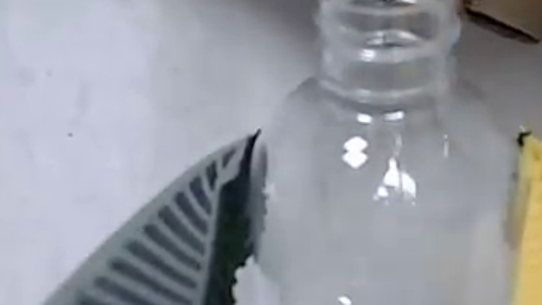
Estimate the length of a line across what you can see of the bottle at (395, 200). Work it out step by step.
Actual size: about 4.5 cm
Edges: (263, 200), (507, 200)
Apparent size = 507 - 263 = 244 px
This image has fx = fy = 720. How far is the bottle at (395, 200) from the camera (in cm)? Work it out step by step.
Distance from the camera = focal length * actual size / apparent size = 720 * 4.5 / 244 = 13.3 cm
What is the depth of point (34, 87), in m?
0.264
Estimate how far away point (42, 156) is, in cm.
25.8
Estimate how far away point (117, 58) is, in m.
0.242
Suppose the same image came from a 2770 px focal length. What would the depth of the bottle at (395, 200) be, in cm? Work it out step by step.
Distance from the camera = focal length * actual size / apparent size = 2770 * 4.5 / 244 = 51.1 cm
